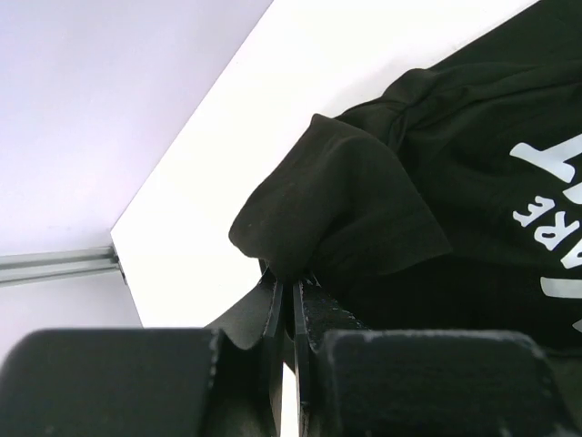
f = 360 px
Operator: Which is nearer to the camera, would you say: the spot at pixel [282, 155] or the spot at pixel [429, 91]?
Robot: spot at pixel [429, 91]
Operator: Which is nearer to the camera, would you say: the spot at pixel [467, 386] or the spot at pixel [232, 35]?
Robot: spot at pixel [467, 386]
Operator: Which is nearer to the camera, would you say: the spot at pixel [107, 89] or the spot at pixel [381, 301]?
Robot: spot at pixel [381, 301]
